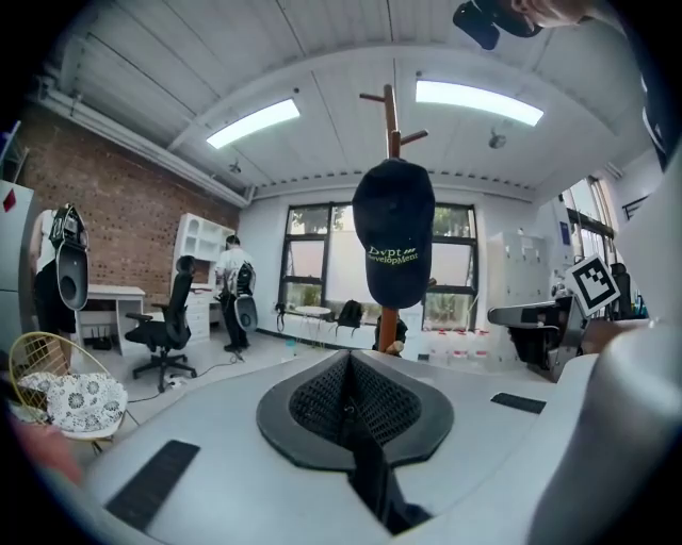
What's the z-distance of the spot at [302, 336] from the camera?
About 247.3 cm
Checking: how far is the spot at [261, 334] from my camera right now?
About 259.5 cm
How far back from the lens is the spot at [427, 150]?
About 170.6 cm
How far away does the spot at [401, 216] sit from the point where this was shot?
About 24.6 cm
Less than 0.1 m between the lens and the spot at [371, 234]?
No
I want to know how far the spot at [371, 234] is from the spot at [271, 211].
About 330.6 cm
